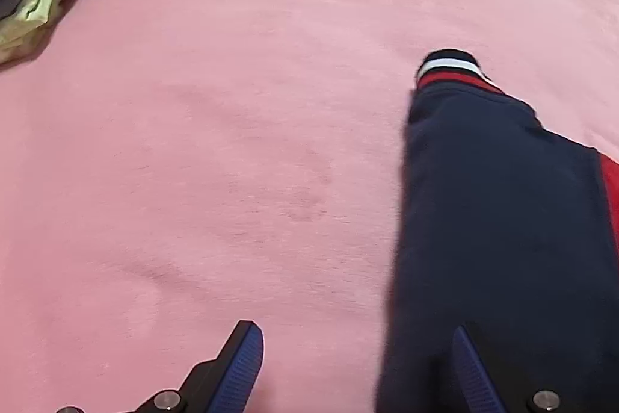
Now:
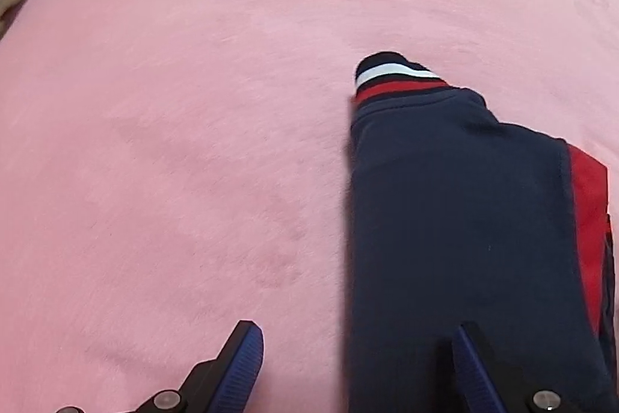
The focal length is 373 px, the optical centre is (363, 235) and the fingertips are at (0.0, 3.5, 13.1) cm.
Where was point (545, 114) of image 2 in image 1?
[546, 107]
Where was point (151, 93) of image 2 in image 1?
[205, 68]
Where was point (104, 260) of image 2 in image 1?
[156, 193]
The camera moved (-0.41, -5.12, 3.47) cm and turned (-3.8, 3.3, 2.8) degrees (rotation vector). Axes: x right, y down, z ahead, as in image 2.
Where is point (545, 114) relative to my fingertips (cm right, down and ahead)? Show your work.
Same point in image 1: (546, 107)
Lens distortion: too large to triangulate
Estimated depth ≈ 27.8 cm
Right of the camera ≈ 15.5 cm
Down from the camera ≈ -10.3 cm
Offset = (right, down, depth) − fingertips = (15.5, -10.3, 27.8) − (0.0, 3.5, 13.1) = (15.5, -13.8, 14.7) cm
Is that point where the fingertips would close? no
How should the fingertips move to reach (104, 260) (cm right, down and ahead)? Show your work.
Same point in image 1: (156, 193)
Lens distortion: too large to triangulate
Estimated depth ≈ 18.1 cm
Right of the camera ≈ -15.3 cm
Down from the camera ≈ 1.5 cm
Offset = (right, down, depth) − fingertips = (-15.3, 1.5, 18.1) − (0.0, 3.5, 13.1) = (-15.3, -2.0, 5.0) cm
Is that point where the fingertips would close? no
